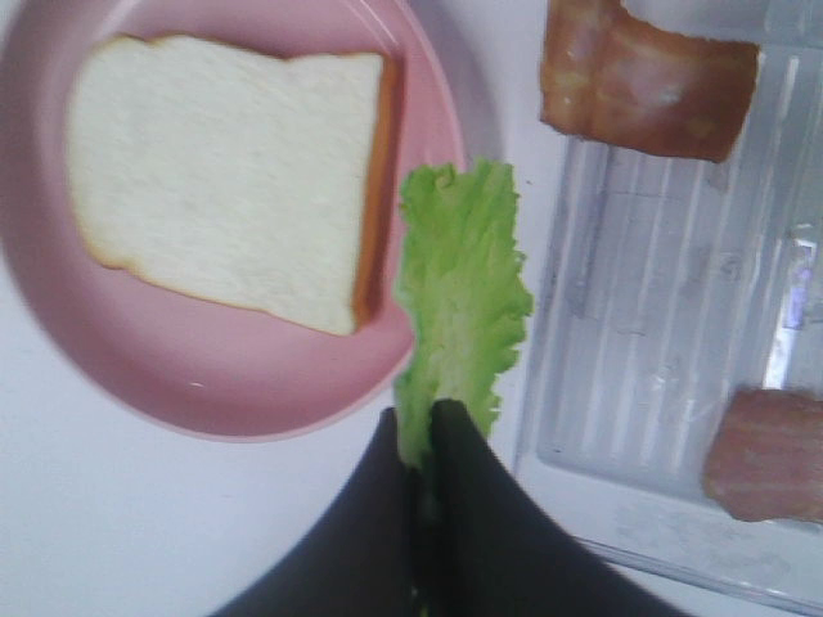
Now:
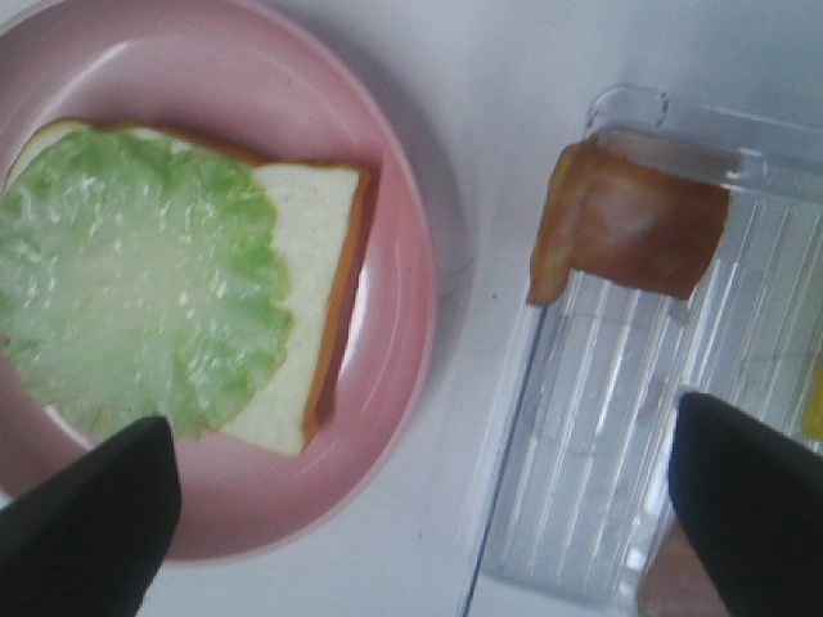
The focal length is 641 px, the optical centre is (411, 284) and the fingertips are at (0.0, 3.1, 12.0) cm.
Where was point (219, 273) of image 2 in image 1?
[261, 163]
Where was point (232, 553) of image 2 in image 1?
[271, 432]
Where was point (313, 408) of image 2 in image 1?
[361, 294]
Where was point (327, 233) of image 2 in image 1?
[357, 118]
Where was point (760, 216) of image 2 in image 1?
[794, 70]
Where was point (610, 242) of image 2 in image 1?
[640, 113]
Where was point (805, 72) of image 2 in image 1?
out of view
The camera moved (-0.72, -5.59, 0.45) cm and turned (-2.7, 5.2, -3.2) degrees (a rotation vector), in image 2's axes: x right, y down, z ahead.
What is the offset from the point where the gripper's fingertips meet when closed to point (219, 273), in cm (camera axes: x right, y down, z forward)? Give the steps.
In image 1: (261, 163)
Lens distortion: small
Without the rotation = (261, 163) rotated by (2.7, -5.2, 3.2) degrees = (204, 118)
Shift in y = 118 − 273 = -155 px
Pixels from centre = 118 − 284 = -166 px
Depth = (focal length × move down − pixels from centre × move ahead) / shift = (641 × (-5.59) − (-166) × 0.45) / (-155) = (-3583.19 − (-74.7)) / (-155) = -3508.49 / (-155) = 22.6 cm
Right of the camera = (x − centre x) × depth / focal length = (219 − 411) × 22.6 / 641 = -6.8 cm
Down from the camera = (y − centre y) × depth / focal length = (273 − 284) × 22.6 / 641 = -0.4 cm
From the fingertips = (right, down, depth) − fingertips = (-6.8, -0.4, 22.6) − (0.0, 3.1, 12.0) = (-6.8, -3.5, 10.6) cm
Between the fingers? no
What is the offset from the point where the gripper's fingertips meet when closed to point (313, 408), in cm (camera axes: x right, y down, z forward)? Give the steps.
In image 1: (361, 294)
Lens distortion: small
Without the rotation = (361, 294) rotated by (2.7, -5.2, 3.2) degrees = (302, 259)
Shift in y = 259 − 408 = -149 px
Pixels from centre = 259 − 284 = -25 px
Depth = (focal length × move down − pixels from centre × move ahead) / shift = (641 × (-5.59) − (-25) × 0.45) / (-149) = (-3583.19 − (-11.25)) / (-149) = -3571.94 / (-149) = 24.0 cm
Right of the camera = (x − centre x) × depth / focal length = (313 − 411) × 24.0 / 641 = -3.7 cm
Down from the camera = (y − centre y) × depth / focal length = (408 − 284) × 24.0 / 641 = 4.6 cm
From the fingertips = (right, down, depth) − fingertips = (-3.7, 4.6, 24.0) − (0.0, 3.1, 12.0) = (-3.7, 1.5, 12.0) cm
Between the fingers? no
